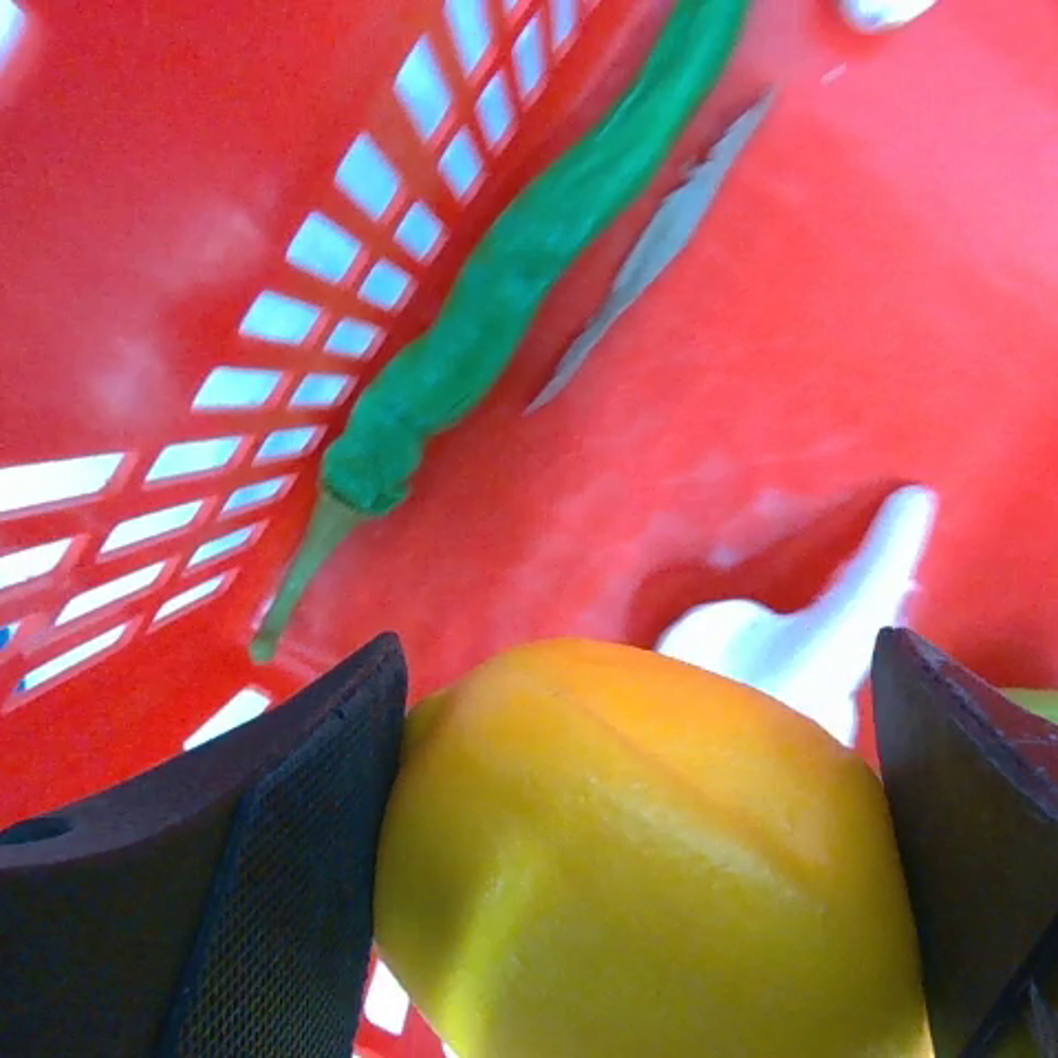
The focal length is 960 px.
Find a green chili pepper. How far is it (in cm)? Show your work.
Pixel: (437, 380)
Endpoints: (452, 290), (518, 342)
Size in the image = √((518 - 452)² + (342 - 290)²) = 84 px
Physical size ≈ 2.1 cm
Depth = focal length · physical size / size in the image = 960 · 2.1 / 84 = 24.0 cm
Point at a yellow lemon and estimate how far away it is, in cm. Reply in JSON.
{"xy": [644, 891], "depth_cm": 10.5}
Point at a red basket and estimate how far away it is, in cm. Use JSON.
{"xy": [93, 225], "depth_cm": 10.9}
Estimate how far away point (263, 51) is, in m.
0.12
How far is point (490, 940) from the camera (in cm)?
10.8
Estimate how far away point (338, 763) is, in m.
0.11
